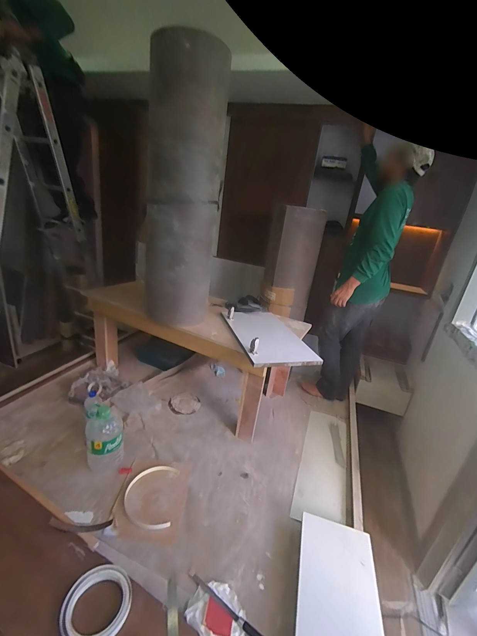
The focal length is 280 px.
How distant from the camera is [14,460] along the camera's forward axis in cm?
126.3

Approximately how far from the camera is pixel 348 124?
197.0 centimetres

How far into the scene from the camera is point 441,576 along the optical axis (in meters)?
1.259

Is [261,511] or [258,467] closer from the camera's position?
[261,511]

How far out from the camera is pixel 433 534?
1.276m

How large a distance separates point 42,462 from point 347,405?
1719 millimetres

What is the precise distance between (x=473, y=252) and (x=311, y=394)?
4.201 feet

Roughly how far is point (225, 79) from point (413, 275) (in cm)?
185.9

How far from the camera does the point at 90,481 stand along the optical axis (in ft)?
4.026

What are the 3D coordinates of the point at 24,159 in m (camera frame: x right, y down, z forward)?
(-1.134, -0.840, 1.489)

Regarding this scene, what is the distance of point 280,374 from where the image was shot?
74.11 inches

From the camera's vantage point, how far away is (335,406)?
1881 mm

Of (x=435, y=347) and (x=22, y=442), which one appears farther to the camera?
(x=435, y=347)

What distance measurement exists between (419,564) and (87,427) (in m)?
1.659

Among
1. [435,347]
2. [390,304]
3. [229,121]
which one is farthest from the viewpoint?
[390,304]

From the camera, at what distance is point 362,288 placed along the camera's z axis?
1673 mm

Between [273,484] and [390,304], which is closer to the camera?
[273,484]

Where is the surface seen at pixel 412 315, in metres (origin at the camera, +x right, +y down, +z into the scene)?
(1.365, -0.017, 2.205)

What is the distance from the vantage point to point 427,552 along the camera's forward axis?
1.288 meters

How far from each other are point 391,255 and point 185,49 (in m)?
1.297

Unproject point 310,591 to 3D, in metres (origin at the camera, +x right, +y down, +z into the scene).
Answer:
(0.224, 0.849, 0.873)

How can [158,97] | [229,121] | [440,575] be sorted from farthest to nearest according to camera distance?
1. [229,121]
2. [440,575]
3. [158,97]

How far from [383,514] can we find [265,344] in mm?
1195
